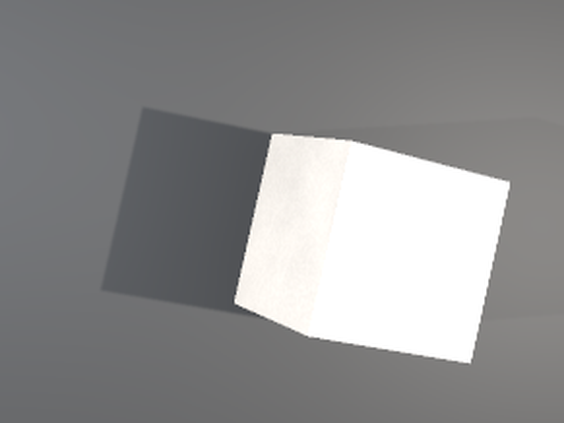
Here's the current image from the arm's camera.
Q: What's the distance to pixel (x=62, y=325) from the camera position?
A: 0.243 m
Q: Can you see whether pixel (x=485, y=6) or the cube @ (x=371, y=247) is farther from the camera?
A: Pixel (x=485, y=6)
Q: Is it more than 0.5 m from the camera to pixel (x=537, y=200)? True or false?
A: False
Q: What's the distance from my viewpoint to pixel (x=466, y=352)?
A: 0.239 m
Q: How far is pixel (x=485, y=6) located from the cube @ (x=371, y=247)?
A: 0.082 m
Q: what is distance between pixel (x=62, y=325) and pixel (x=537, y=200)
A: 0.122 m
